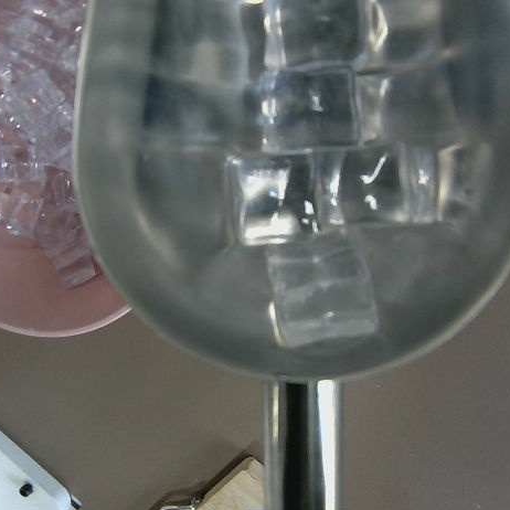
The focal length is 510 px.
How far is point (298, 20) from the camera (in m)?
0.12
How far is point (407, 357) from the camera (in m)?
0.11
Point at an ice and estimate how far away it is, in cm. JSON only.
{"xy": [320, 278], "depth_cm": 10.7}
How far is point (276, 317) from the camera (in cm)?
10.5
